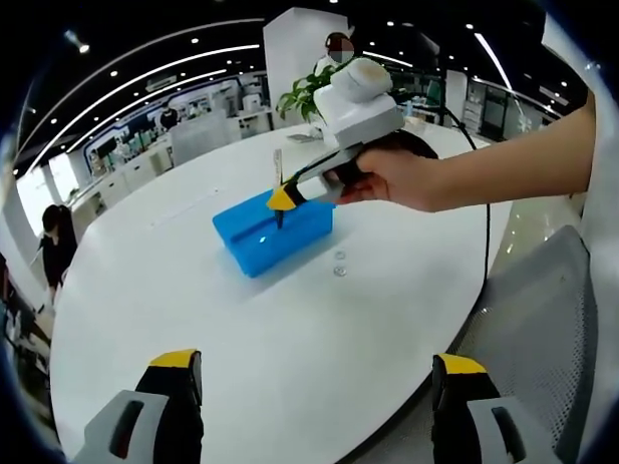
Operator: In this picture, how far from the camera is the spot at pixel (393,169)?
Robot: 0.174 meters.
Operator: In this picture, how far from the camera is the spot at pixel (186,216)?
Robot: 0.453 meters.
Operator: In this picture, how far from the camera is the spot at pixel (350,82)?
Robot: 0.139 meters.
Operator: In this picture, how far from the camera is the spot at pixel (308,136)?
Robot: 0.875 meters.
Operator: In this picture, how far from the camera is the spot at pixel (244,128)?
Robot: 3.501 meters.
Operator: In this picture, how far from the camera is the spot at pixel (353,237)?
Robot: 0.334 meters.
